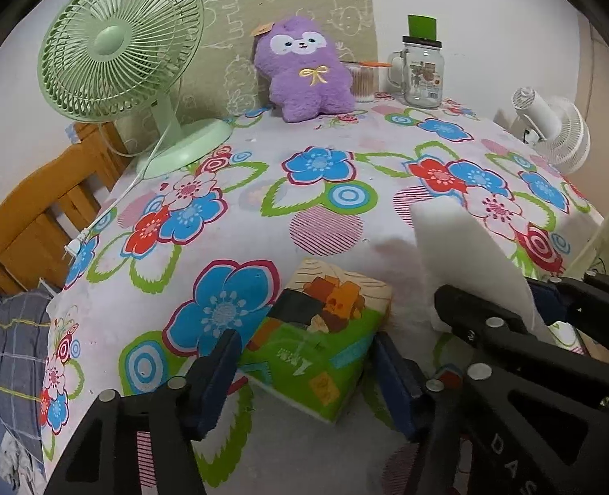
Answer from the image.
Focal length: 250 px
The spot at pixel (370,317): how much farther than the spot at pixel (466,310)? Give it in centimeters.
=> 2.4
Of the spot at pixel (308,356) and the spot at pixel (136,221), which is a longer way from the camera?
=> spot at pixel (136,221)
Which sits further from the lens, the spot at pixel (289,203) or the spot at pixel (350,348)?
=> spot at pixel (289,203)
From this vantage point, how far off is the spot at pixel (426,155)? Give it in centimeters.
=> 25.3
